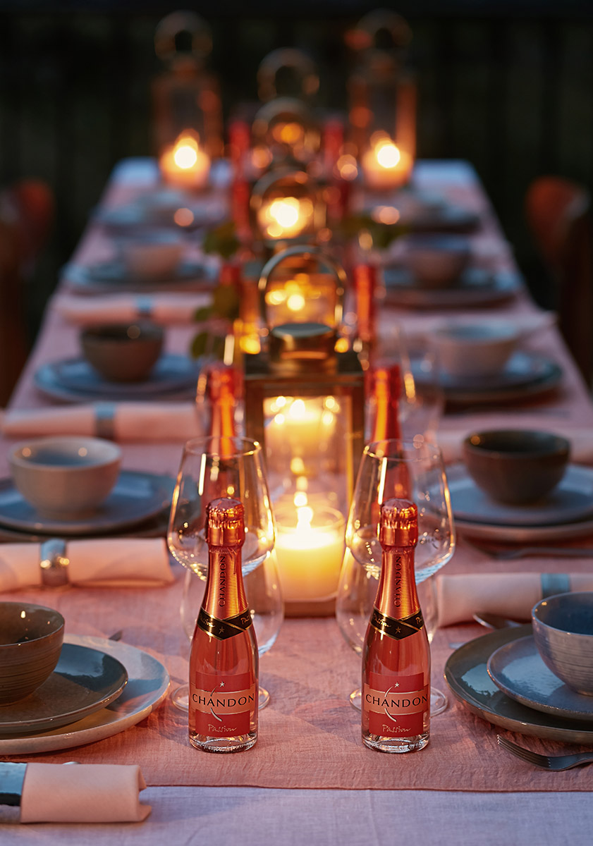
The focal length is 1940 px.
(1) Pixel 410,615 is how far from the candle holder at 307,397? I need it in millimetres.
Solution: Around 374 millimetres
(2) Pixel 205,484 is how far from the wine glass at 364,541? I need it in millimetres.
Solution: Around 150 millimetres
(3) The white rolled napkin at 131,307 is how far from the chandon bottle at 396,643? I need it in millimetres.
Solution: Around 1385 millimetres
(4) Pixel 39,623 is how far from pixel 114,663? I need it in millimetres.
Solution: Around 82 millimetres
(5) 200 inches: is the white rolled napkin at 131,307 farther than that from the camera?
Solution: No
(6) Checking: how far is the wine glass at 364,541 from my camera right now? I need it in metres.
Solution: Around 1.728 metres
